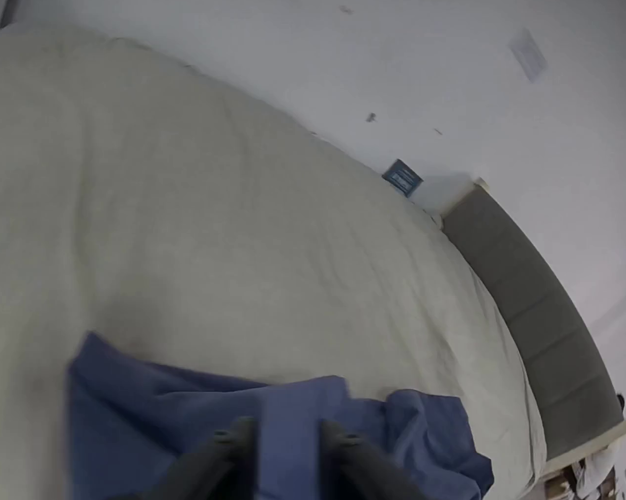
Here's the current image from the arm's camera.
Query: Range to the point at (197, 317)? Tell me briefly.
Result: About 8.3 inches.
Query: Is the point at (161, 313) at a shallower depth than the point at (458, 134)?
Result: Yes.
Query: What's the depth to the point at (421, 161)? Tell me briefly.
Result: 46.7 inches, roughly.
Query: In the actual world, the point at (161, 313) is how far from the point at (207, 372)? Tell me briefly.
Result: Roughly 2.3 inches in a straight line.
